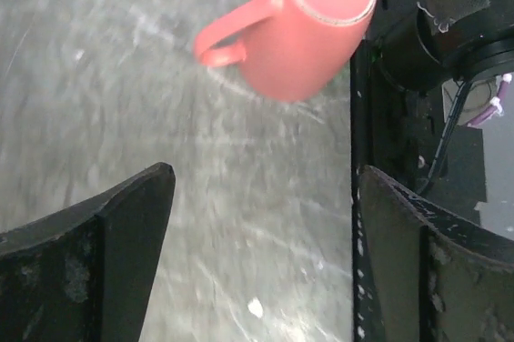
fingertip-to-mug lateral offset:
Right 16 mm
end effector to the mug axial:
108 mm
